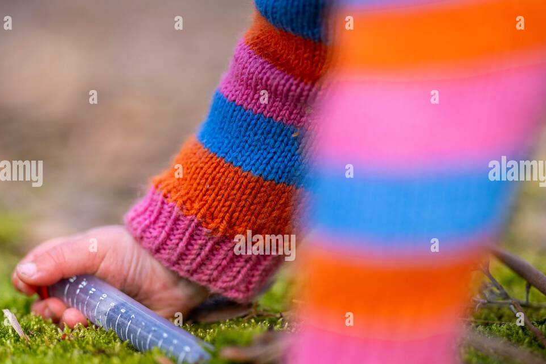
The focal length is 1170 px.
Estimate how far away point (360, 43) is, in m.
0.475
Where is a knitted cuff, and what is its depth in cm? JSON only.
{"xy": [197, 249], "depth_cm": 75.7}
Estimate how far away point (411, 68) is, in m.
0.461
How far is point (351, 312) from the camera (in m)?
0.470
